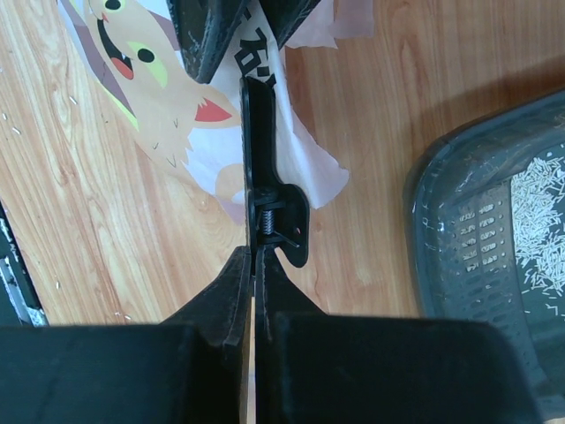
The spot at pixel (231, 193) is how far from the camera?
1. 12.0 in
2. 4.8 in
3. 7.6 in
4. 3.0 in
3.
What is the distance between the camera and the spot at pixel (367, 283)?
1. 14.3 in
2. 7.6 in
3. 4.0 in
1.
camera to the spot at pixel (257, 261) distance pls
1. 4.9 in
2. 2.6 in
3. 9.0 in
1.
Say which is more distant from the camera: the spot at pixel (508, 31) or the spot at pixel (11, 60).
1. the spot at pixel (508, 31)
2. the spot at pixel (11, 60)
1.
